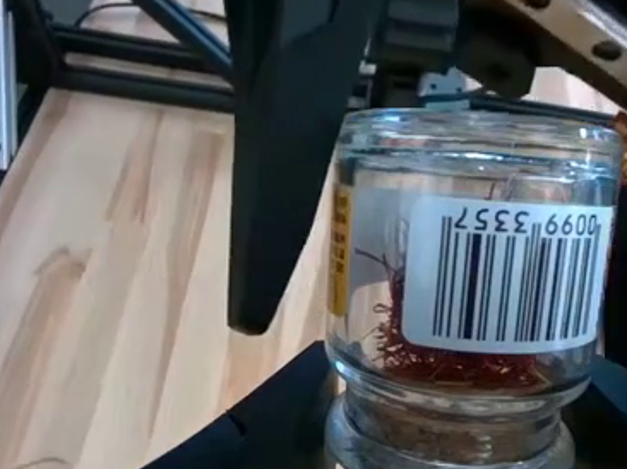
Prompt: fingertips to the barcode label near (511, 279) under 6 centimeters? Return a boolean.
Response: true

